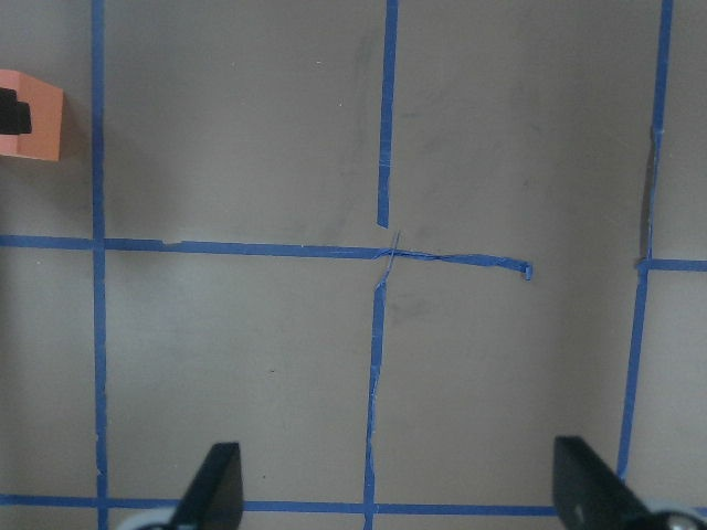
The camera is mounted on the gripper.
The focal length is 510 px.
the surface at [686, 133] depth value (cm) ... 44.7
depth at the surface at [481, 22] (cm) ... 42.9
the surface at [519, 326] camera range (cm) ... 46.4
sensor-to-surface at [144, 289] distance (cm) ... 44.7
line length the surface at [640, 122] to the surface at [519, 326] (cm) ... 20.6
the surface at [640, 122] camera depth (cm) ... 44.5
